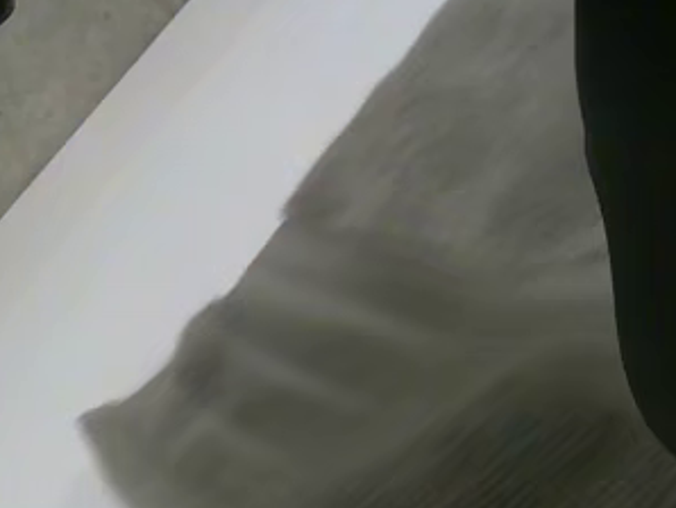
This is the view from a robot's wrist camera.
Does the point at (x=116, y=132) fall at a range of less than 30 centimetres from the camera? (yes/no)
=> No
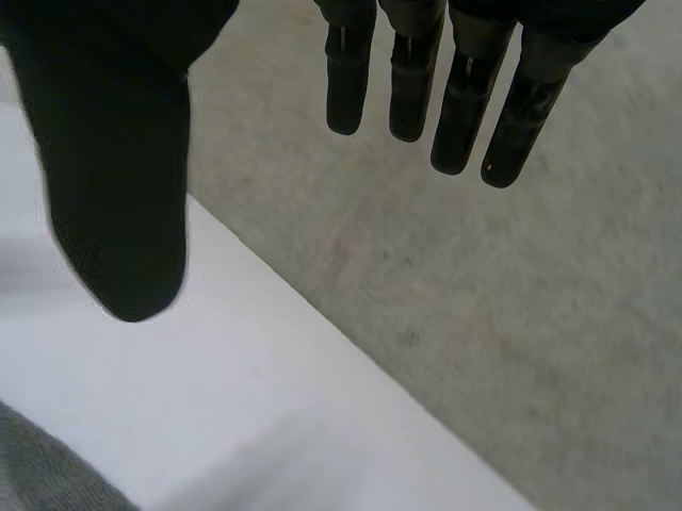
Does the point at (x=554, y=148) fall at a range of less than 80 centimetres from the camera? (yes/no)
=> Yes
